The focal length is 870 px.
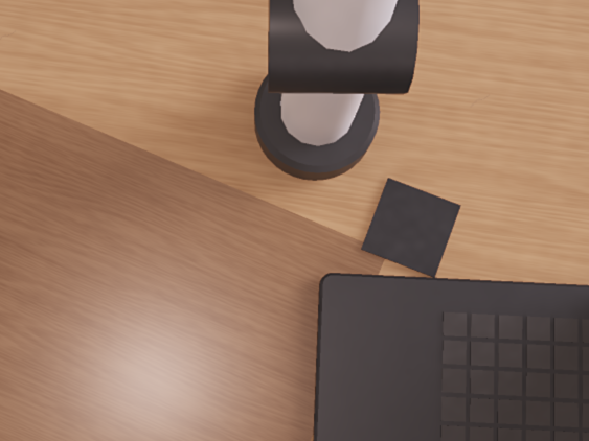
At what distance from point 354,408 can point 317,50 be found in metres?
0.270

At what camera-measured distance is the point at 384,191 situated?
62.5cm

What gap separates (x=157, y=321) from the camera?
1.988 ft

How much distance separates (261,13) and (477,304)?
0.858ft

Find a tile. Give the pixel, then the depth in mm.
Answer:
[411, 227], 622 mm

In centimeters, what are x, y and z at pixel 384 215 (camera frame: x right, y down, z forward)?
(6.4, -0.3, 62.2)

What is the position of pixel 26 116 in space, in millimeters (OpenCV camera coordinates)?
(-193, -75, 624)

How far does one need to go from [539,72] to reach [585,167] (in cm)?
7.7

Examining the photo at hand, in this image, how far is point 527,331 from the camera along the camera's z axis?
60.4cm

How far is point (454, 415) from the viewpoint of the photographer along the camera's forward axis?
593 mm

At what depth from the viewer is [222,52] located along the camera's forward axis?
638 mm

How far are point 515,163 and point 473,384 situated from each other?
16.1cm

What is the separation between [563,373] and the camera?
60.1 cm

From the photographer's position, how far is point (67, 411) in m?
0.594

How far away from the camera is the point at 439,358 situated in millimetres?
599
